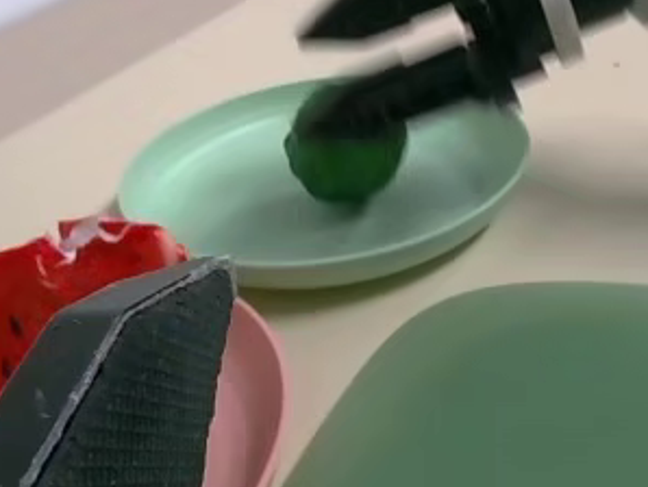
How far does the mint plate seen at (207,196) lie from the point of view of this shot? The depth is 43.5 centimeters.
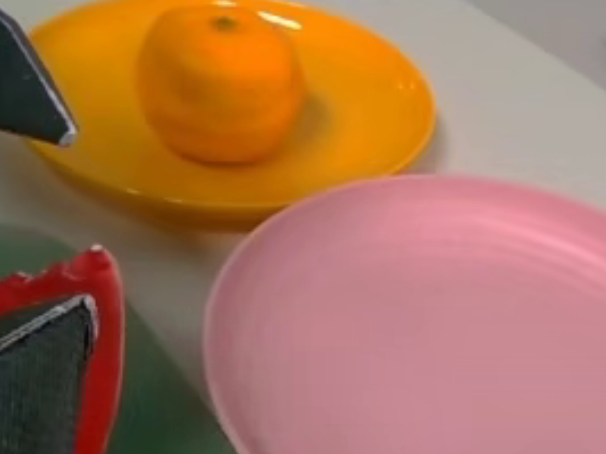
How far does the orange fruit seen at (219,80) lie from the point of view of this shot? The depth is 37.3 centimeters.
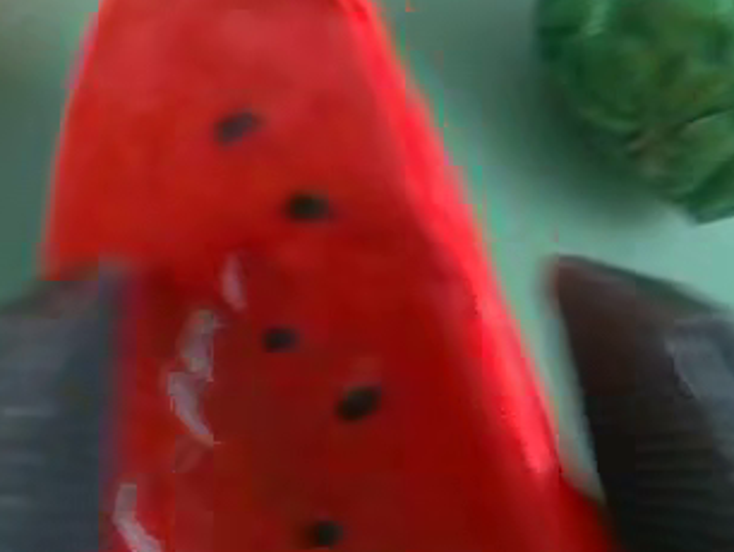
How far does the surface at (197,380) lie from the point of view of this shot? The depth is 10.0 centimeters.
